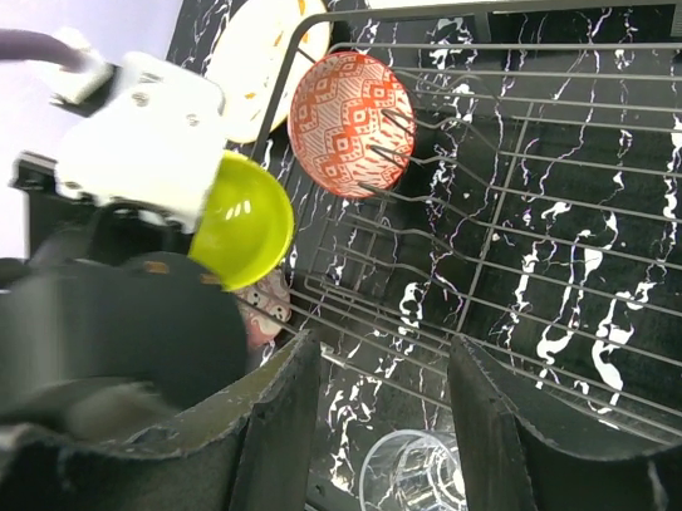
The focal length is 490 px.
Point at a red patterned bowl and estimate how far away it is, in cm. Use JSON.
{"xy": [337, 121], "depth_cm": 45.1}
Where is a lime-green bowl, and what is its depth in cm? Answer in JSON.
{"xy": [245, 231], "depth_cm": 37.6}
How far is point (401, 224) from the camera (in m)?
0.467
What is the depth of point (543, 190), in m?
0.398
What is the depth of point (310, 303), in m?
0.510
